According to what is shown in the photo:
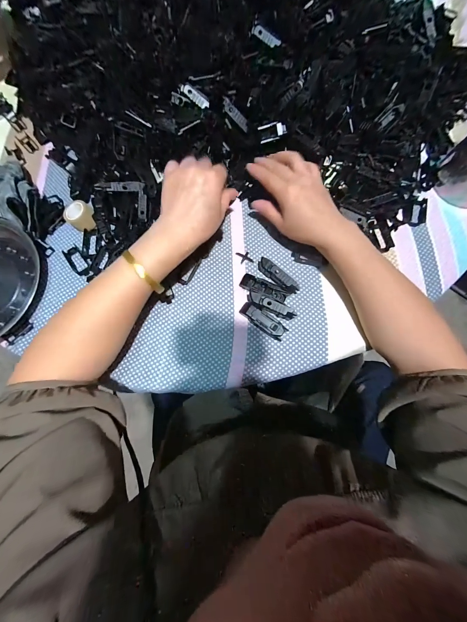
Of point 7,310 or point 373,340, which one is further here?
point 7,310

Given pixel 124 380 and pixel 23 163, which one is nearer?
pixel 124 380

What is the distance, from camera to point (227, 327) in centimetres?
33.1

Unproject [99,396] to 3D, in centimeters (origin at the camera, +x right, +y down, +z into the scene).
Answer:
(-13.0, 8.3, 23.7)

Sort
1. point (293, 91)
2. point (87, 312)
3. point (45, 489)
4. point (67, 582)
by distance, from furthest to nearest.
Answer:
point (293, 91)
point (87, 312)
point (45, 489)
point (67, 582)

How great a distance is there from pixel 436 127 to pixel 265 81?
264mm

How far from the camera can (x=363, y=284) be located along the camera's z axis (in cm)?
28.8

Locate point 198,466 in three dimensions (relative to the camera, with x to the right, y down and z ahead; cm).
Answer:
(-3.8, 16.8, 26.4)

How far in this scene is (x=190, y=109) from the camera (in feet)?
1.117

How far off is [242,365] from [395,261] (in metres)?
0.259

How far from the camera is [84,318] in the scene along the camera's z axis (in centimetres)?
25.2

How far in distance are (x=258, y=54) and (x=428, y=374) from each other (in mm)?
479

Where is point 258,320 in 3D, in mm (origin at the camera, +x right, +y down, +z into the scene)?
(33, 13, 318)

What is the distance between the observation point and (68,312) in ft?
0.823

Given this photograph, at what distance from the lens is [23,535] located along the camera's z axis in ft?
0.498

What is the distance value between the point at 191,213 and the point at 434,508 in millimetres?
330

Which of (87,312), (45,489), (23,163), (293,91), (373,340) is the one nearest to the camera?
(45,489)

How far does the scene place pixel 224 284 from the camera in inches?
13.66

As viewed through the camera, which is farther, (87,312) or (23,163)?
(23,163)

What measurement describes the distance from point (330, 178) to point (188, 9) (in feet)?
1.087

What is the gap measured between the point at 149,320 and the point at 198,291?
78 millimetres

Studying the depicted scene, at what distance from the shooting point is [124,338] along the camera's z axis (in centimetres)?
28.0

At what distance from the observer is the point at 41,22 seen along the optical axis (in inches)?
16.90
